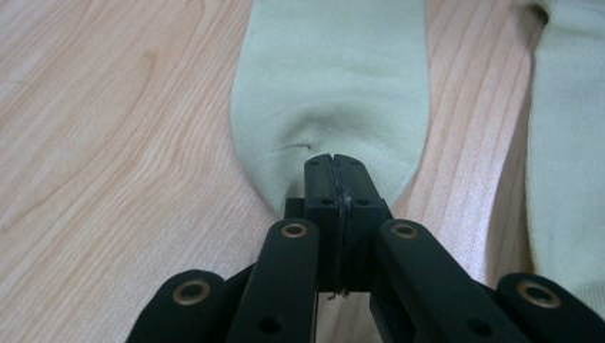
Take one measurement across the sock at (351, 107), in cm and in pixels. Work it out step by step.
True span ~ 8.0 cm
Opposite edges: (231, 107), (428, 107)
Span in the image = 428 - 231 = 197 px
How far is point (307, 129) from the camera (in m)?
0.109
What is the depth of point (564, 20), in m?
0.135
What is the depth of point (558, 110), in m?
0.118
